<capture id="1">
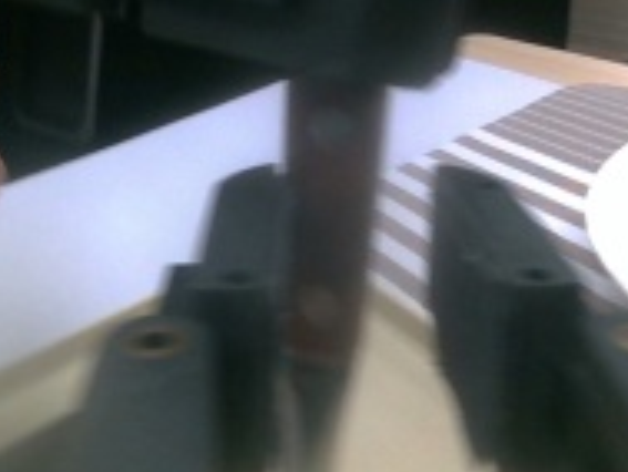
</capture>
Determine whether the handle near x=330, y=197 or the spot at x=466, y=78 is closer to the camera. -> the handle near x=330, y=197
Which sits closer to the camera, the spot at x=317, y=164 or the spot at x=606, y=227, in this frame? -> the spot at x=317, y=164
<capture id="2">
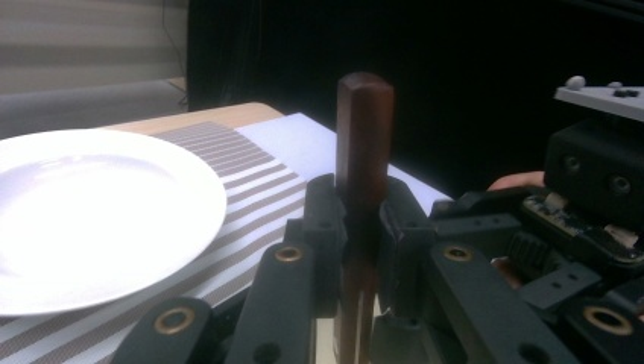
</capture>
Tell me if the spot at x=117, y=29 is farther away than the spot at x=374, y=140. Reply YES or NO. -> YES
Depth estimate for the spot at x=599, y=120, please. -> 138 mm
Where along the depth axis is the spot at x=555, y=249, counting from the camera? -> 140 mm
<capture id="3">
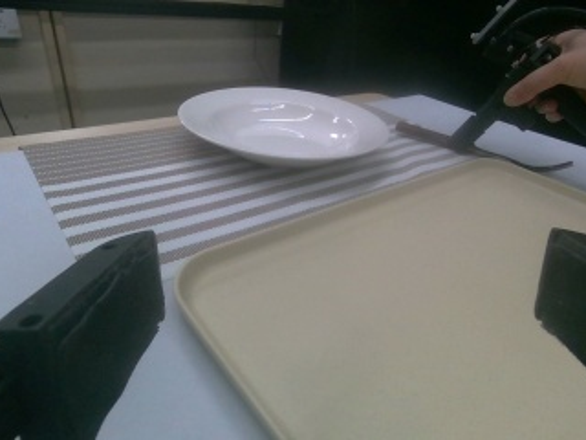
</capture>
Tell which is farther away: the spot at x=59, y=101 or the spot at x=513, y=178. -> the spot at x=59, y=101
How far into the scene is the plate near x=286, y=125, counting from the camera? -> 465 mm
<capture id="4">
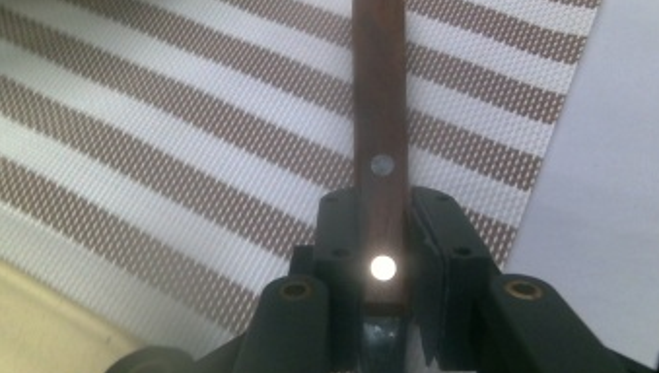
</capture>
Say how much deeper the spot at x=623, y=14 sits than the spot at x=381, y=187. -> 40 mm
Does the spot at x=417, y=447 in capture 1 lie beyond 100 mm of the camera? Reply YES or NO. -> YES
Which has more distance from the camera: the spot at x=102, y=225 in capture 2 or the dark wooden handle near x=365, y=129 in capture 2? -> the spot at x=102, y=225 in capture 2
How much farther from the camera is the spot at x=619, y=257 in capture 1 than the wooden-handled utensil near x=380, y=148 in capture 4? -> 171 mm
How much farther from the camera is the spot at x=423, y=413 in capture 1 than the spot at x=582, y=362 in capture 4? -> 209 mm
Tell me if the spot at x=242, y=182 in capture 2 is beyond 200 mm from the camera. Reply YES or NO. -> YES
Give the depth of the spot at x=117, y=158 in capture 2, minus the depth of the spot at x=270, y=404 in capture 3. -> 156 mm
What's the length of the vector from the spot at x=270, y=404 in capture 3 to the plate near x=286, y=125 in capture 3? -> 349 mm
